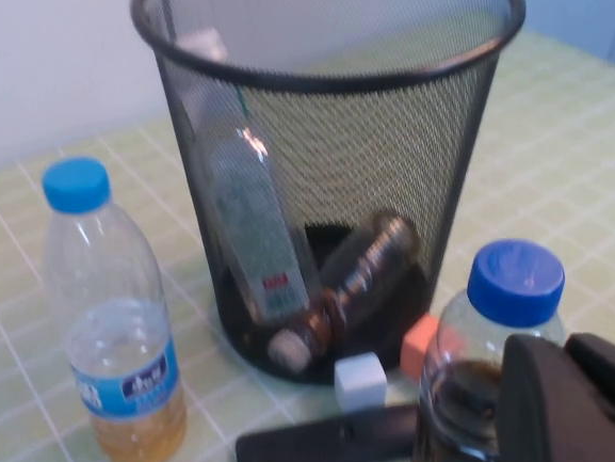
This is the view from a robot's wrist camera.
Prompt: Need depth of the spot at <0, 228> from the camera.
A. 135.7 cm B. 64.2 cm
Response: B. 64.2 cm

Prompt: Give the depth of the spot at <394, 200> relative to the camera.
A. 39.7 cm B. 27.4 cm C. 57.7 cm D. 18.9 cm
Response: A. 39.7 cm

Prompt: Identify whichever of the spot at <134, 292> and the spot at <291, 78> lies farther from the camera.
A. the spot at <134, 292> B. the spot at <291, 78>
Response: A. the spot at <134, 292>

